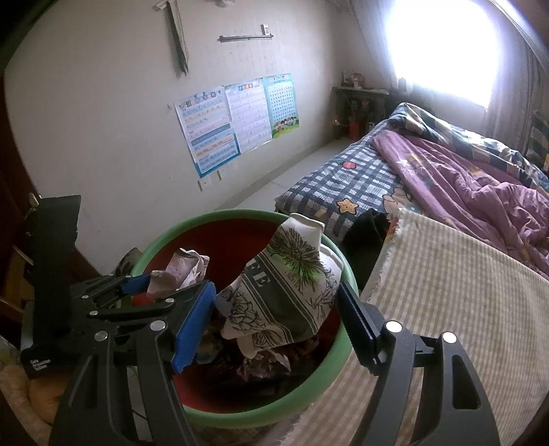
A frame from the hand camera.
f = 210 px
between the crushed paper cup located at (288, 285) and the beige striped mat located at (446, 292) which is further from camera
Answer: the beige striped mat
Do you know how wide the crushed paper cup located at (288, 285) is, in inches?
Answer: approx. 2.0 in
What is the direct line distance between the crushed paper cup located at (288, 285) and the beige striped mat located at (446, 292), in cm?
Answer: approx. 22.7 cm
